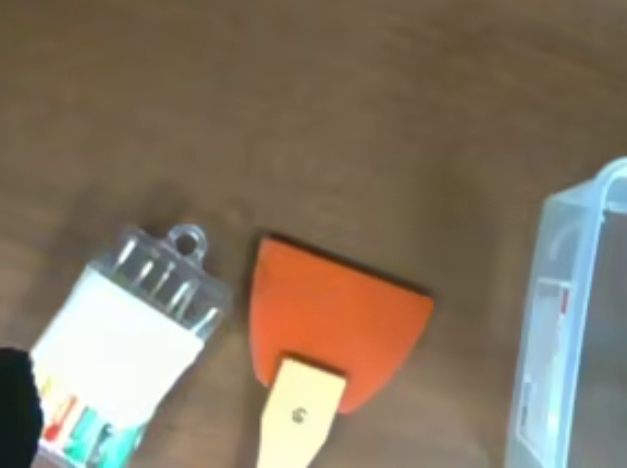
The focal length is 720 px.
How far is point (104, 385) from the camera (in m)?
0.330
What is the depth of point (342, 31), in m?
0.403
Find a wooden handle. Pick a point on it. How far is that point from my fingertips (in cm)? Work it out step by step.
Where the fingertips would meet: at (375, 383), depth ≈ 9.5 cm
Wooden handle: at (300, 411), depth ≈ 35.5 cm
Forward = object depth - fingertip depth = 35.5 - 9.5 = 26.0 cm
Right of the fingertips ≈ -4.0 cm
Down from the fingertips ≈ 10.6 cm
Total distance = √(forward² + right² + down²) = √(26.0² + (-4.0)² + 10.6²) = 28.4 cm
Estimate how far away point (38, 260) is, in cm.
36.6
